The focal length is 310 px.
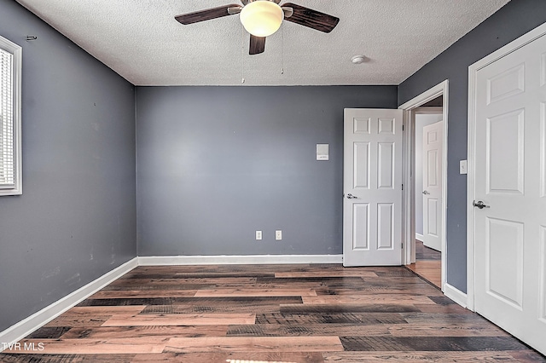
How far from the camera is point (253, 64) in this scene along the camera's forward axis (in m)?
3.36

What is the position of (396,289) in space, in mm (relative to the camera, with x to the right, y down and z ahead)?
(1254, 1098, 3141)

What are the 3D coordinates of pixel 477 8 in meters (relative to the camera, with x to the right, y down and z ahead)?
(1.50, -1.28, 2.27)

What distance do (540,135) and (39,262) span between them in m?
3.65

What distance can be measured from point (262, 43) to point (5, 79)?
5.77ft

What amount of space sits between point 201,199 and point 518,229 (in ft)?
10.9

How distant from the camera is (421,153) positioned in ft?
19.0

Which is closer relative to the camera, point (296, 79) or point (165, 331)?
point (165, 331)

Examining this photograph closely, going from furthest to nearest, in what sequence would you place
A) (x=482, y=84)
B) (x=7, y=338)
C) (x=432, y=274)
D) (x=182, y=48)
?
(x=432, y=274), (x=182, y=48), (x=482, y=84), (x=7, y=338)

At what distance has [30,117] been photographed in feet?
7.57

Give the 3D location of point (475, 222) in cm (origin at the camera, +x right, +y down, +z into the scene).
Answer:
(168, 34, 257)

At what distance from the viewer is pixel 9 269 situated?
212 cm

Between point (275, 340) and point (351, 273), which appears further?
point (351, 273)

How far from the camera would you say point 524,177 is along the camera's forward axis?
6.88 feet

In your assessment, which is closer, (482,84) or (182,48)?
(482,84)

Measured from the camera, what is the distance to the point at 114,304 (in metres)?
2.79

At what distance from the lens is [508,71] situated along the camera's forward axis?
2.22 m

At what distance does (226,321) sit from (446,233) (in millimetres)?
2207

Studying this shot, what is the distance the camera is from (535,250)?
201 cm

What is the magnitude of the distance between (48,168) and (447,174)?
3535 mm

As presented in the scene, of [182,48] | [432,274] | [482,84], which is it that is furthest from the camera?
[432,274]

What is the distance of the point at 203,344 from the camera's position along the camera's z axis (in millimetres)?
2109

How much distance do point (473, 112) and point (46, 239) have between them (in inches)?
143
